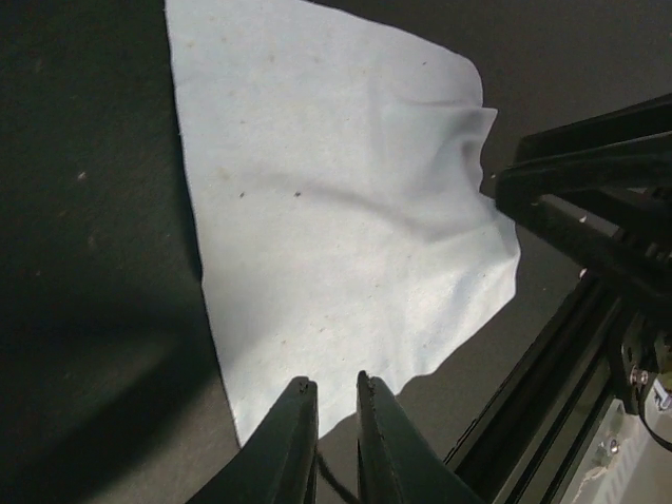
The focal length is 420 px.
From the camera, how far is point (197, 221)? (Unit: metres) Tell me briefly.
0.108 m, roughly.

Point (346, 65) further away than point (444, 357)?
no

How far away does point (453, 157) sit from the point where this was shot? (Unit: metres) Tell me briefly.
About 0.171 m.

